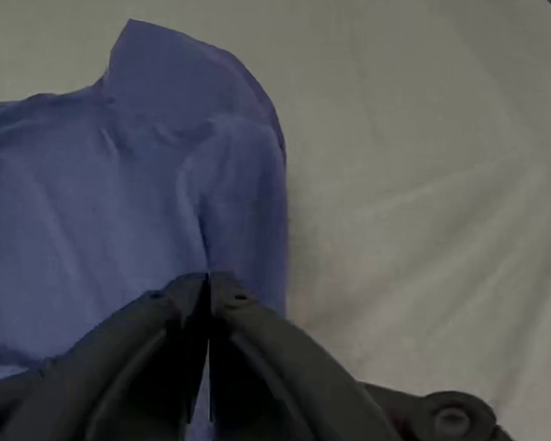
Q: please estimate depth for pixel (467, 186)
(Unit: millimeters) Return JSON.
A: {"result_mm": 286}
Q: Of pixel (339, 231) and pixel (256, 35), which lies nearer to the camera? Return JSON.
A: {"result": "pixel (339, 231)"}
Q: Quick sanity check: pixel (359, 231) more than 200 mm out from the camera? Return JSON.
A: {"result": true}
